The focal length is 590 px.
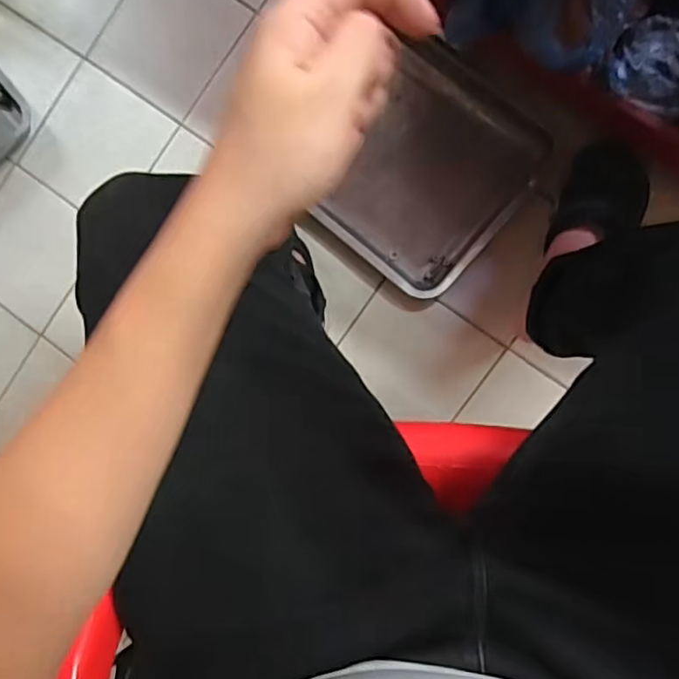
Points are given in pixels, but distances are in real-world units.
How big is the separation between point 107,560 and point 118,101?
0.837 metres

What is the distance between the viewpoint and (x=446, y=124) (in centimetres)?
87.6

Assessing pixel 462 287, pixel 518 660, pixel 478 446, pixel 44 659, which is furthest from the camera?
pixel 462 287

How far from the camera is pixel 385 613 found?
1.073 ft

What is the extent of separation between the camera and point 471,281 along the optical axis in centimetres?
85.3

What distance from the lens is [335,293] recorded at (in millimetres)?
869

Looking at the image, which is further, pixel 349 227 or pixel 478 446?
pixel 349 227

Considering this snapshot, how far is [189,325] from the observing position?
243 millimetres

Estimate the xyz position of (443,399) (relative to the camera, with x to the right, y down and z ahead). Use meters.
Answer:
(0.147, 0.092, 0.866)

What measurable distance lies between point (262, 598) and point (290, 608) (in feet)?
0.056

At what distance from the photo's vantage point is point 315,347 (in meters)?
0.394

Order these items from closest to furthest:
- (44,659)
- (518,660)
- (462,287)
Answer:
(44,659)
(518,660)
(462,287)

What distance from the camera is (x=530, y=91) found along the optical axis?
83.9cm

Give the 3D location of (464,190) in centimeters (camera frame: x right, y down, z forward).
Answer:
(17.3, -20.6, 88.6)

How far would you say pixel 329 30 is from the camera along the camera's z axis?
0.805ft

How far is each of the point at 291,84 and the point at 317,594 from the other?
0.848 ft

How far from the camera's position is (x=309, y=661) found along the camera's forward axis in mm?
310

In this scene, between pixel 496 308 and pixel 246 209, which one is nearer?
pixel 246 209

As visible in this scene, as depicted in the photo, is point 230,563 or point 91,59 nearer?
point 230,563

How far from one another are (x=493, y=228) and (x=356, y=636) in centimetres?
62.8

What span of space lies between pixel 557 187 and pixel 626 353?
50.6 centimetres

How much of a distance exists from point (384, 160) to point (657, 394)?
0.609m

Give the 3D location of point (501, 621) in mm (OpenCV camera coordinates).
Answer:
(88, 156, 318)
